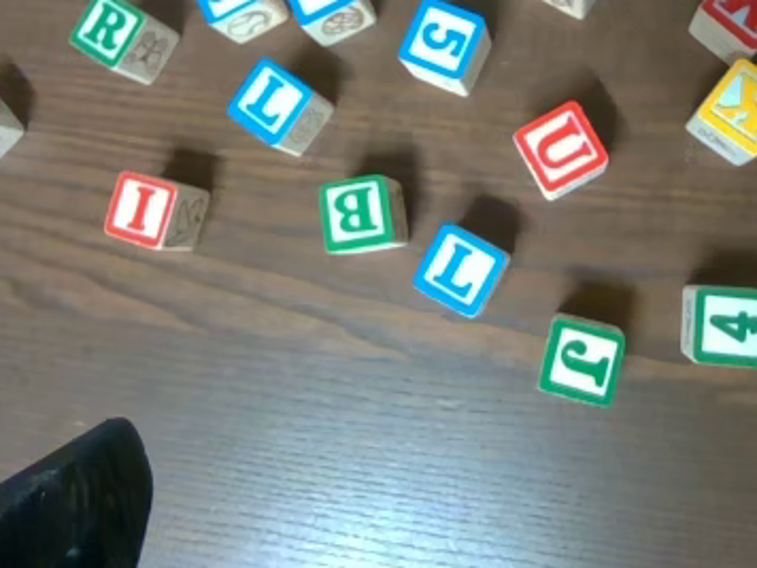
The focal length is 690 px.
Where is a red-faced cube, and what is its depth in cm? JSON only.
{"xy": [558, 143], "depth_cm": 28.8}
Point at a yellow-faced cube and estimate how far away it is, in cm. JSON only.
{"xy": [747, 109], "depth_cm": 27.9}
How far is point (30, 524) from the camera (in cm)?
7.2
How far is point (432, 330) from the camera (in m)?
0.319
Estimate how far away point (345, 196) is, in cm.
29.8
